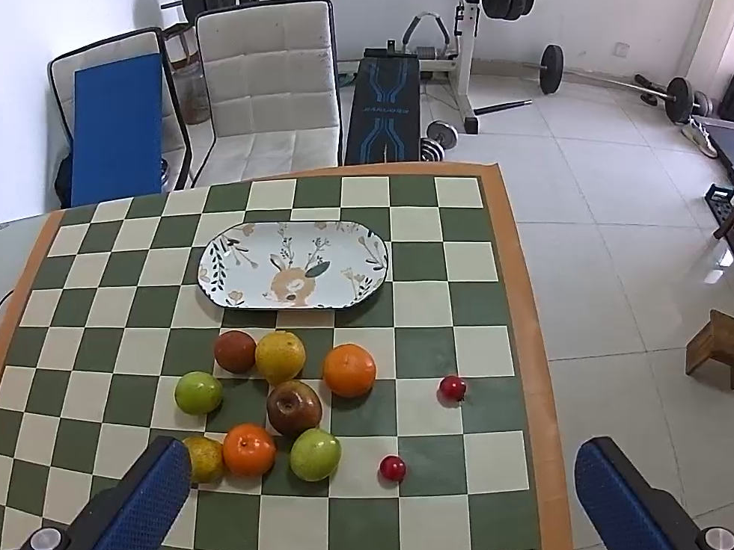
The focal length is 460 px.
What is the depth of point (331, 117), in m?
1.34
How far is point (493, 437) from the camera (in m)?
0.55
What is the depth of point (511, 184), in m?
1.88
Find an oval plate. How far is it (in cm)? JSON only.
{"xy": [259, 264], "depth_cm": 68.1}
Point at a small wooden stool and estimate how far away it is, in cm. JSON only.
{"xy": [729, 341], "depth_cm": 120.7}
